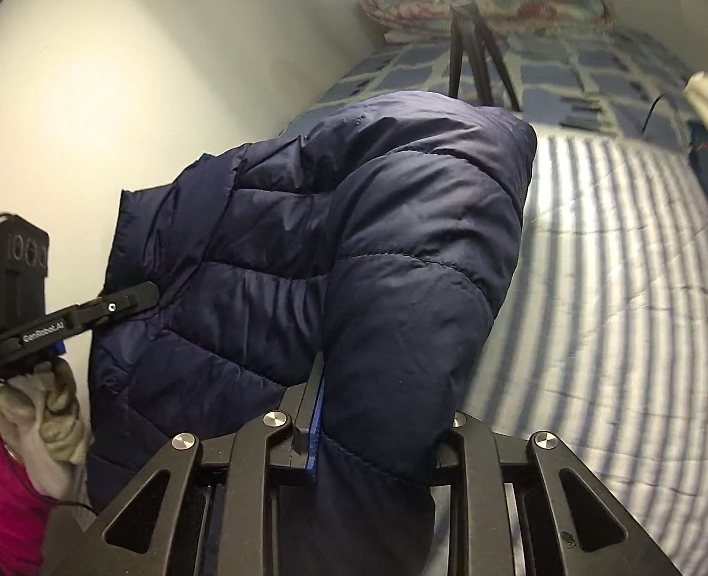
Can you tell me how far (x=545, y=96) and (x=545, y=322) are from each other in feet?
1.14

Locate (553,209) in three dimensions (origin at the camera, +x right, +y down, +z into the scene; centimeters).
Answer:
(15.7, -6.2, 20.1)

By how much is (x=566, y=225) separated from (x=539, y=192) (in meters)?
0.04

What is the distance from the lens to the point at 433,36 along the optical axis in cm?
57.3

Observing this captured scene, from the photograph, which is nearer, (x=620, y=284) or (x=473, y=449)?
(x=473, y=449)

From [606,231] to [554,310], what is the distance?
0.09m

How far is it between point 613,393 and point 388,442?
151 mm

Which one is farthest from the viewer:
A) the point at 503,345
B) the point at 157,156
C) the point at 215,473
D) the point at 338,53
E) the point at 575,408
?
the point at 338,53

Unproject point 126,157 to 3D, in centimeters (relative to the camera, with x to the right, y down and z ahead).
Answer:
(-33.3, -18.7, 32.5)

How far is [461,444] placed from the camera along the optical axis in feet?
0.22

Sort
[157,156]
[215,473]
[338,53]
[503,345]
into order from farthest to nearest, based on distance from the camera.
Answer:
[338,53]
[157,156]
[503,345]
[215,473]

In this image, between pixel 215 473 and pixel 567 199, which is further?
pixel 567 199

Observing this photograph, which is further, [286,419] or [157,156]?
[157,156]

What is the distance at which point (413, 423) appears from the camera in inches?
2.82

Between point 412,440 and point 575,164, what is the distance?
282mm

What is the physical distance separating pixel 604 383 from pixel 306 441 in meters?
0.17

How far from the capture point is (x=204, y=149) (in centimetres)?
44.4

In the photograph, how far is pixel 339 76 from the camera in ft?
2.41

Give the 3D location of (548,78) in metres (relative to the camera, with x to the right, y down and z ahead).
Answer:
(0.294, -0.324, 0.320)

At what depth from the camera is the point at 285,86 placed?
0.58m

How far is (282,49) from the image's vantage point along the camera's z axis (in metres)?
0.55

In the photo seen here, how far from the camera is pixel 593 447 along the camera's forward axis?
0.11 meters

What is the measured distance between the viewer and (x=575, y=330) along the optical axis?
0.497ft
